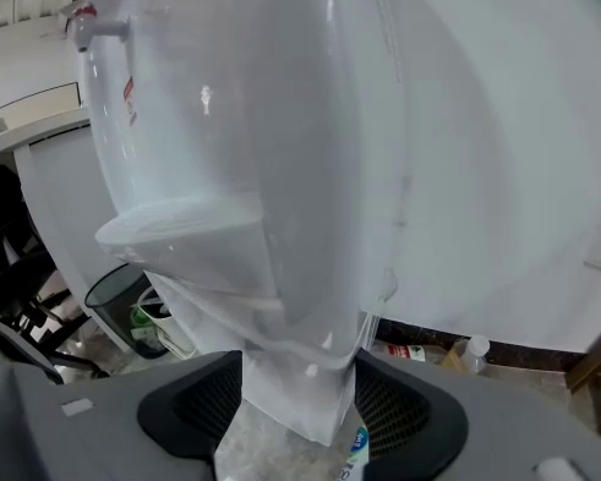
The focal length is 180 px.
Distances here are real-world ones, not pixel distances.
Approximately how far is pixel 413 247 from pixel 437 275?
7.6cm

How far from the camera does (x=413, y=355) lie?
339mm

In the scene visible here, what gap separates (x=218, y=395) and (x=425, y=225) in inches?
13.22

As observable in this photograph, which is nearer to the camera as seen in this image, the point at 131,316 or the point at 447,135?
the point at 447,135

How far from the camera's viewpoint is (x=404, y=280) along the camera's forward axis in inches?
13.17

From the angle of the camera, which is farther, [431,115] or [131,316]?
[131,316]

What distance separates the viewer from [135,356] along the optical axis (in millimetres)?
426

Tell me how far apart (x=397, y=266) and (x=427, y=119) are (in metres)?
0.250

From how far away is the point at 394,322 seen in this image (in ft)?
1.284

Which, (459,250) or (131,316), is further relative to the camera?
(131,316)

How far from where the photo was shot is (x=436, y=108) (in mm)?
194

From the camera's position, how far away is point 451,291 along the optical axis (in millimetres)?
293

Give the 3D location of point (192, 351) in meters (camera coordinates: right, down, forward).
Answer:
(-0.262, 0.266, 0.361)

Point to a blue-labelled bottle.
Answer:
[353, 455]

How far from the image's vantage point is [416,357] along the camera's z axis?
33.0cm

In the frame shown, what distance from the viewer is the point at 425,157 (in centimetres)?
23.2

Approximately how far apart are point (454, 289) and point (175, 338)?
0.602m

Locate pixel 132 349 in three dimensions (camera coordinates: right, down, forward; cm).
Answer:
(-60.1, 37.7, 44.9)
